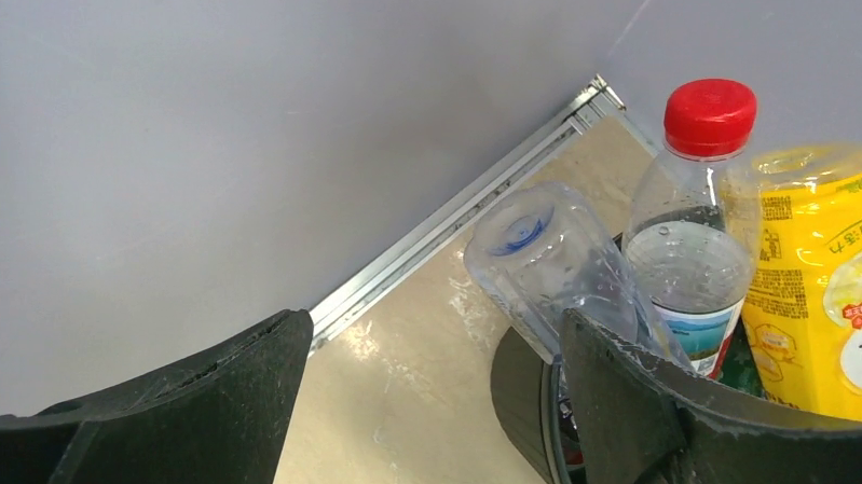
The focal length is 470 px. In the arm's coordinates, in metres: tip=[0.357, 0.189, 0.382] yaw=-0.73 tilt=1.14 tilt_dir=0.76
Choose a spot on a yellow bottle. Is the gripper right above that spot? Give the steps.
Yellow bottle: at (813, 301)
Going straight down, the gripper lands at: (393, 359)
Gap right in the image ≈ 0.198 m
Gap up in the image ≈ 0.017 m
Image right, in the arm's axes = (cos(yaw), sin(yaw)) = (cos(-0.73), sin(-0.73)) = (0.745, -0.667)
Image up, in the arm's axes = (-sin(yaw), cos(yaw)) = (0.667, 0.745)
Move = gap right × image right + gap up × image up = 0.198 × (0.745, -0.667) + 0.017 × (0.667, 0.745) = (0.159, -0.119) m
New position = tip + move = (0.357, 0.189) + (0.159, -0.119) = (0.516, 0.070) m
Length of the move = √(0.159² + (-0.119)²) = 0.199 m
Lined up (within 0.02 m)? 0.199 ≥ 0.02, so no
